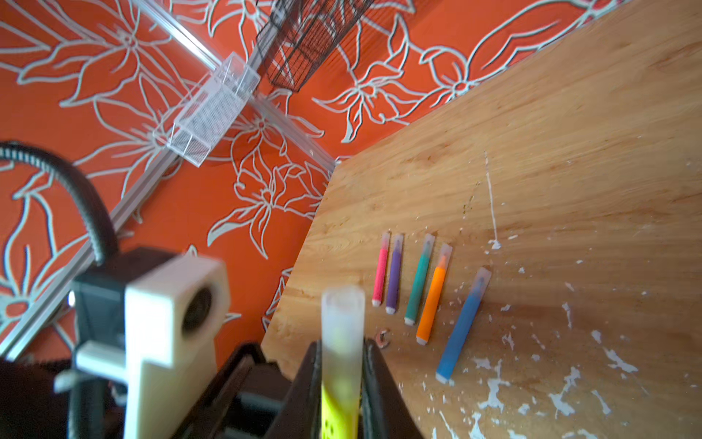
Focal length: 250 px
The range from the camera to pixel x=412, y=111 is 26 in.
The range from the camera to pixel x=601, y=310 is 9 in.
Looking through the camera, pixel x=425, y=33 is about 20 in away.
